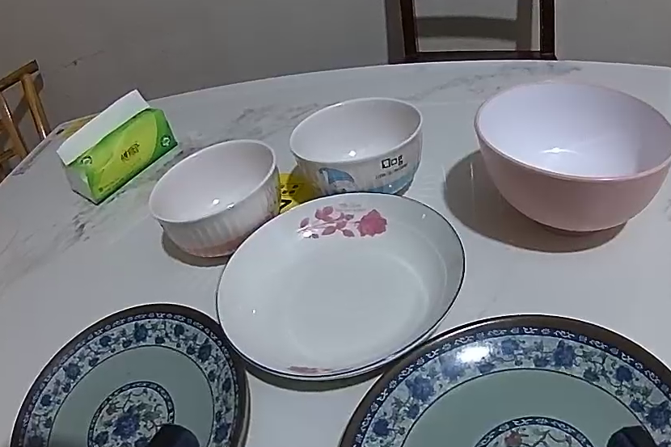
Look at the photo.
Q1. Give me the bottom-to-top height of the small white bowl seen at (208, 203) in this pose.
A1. Its top is 0.063m up.

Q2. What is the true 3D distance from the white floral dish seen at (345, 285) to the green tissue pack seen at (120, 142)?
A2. About 0.373m, straight-line.

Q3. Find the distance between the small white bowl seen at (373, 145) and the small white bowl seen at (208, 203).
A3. That's roughly 0.165m.

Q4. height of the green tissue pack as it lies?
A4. It's 0.071m tall.

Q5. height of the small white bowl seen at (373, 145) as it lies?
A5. It's 0.062m tall.

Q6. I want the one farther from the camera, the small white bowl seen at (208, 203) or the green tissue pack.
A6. The farther one is the green tissue pack.

